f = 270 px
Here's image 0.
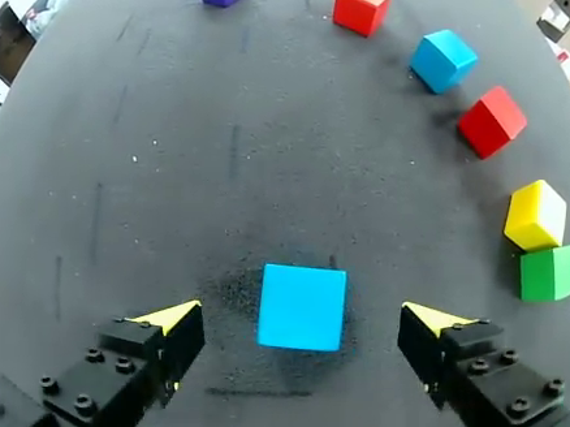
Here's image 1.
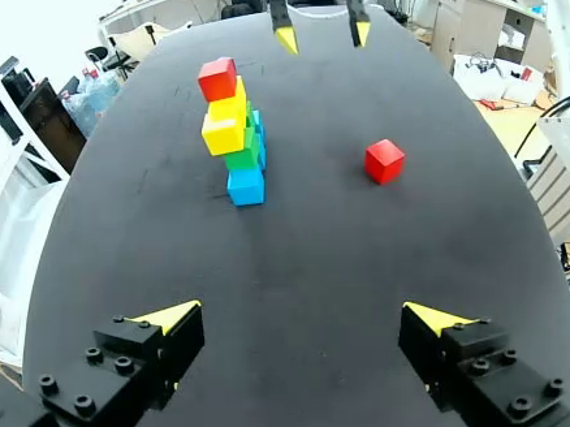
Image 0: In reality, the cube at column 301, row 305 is 3.1 centimetres wide.
